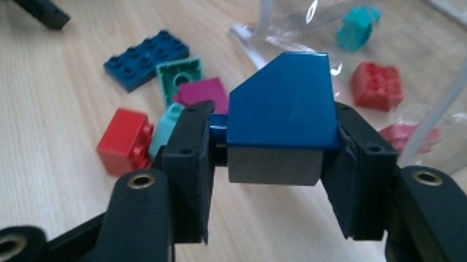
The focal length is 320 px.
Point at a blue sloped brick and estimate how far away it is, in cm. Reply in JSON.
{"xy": [283, 103], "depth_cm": 9.1}
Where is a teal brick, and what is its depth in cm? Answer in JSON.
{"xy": [357, 27], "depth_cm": 28.1}
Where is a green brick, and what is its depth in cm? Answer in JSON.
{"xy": [179, 76], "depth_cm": 23.5}
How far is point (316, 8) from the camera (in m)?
0.334
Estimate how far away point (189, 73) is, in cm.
23.6
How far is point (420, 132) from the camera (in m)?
0.155
